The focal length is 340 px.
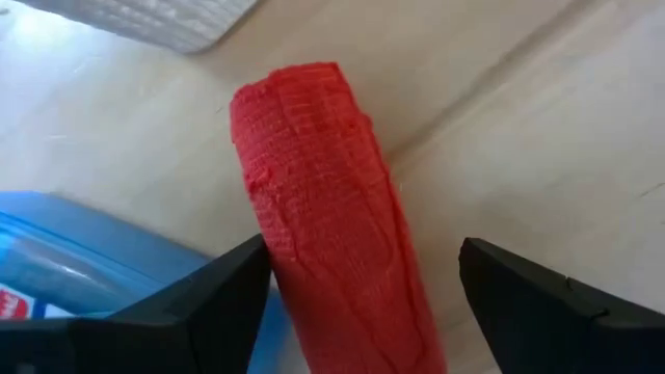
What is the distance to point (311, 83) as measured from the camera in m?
0.089

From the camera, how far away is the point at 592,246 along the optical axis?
11.1 centimetres

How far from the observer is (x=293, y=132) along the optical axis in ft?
0.286

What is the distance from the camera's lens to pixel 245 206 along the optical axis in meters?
0.132

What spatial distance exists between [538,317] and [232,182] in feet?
0.353

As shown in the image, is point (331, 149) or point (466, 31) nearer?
point (331, 149)

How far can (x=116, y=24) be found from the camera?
0.292ft

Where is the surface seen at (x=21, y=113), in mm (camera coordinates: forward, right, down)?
(146, -138, -34)

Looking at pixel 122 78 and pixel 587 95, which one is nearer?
pixel 587 95

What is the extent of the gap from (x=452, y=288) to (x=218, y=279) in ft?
0.275

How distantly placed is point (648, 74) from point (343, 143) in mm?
99

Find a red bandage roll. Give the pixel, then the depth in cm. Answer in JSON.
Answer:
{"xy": [323, 208], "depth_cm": 8.8}

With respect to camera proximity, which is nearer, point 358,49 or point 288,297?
point 288,297

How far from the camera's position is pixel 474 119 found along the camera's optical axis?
114 millimetres

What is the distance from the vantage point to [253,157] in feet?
0.295

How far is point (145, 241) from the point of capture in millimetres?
129

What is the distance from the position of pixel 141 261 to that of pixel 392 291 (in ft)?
0.269

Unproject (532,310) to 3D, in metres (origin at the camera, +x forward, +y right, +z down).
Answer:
(0.073, 0.043, 0.026)
